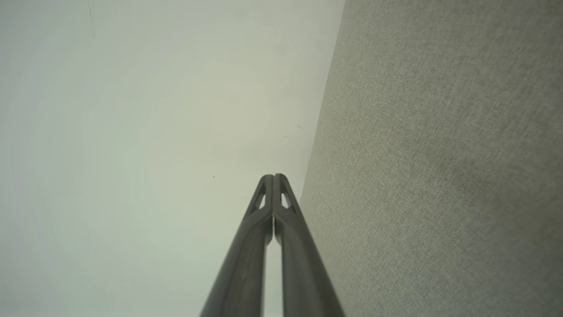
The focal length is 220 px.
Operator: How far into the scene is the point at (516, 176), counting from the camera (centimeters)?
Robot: 11.4 cm
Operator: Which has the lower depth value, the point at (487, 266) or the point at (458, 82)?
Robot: The point at (487, 266)
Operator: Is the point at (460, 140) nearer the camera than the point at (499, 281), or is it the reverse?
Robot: The point at (499, 281)
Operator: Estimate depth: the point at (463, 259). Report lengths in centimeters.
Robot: 14.0 cm
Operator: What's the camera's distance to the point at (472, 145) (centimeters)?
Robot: 13.7 cm
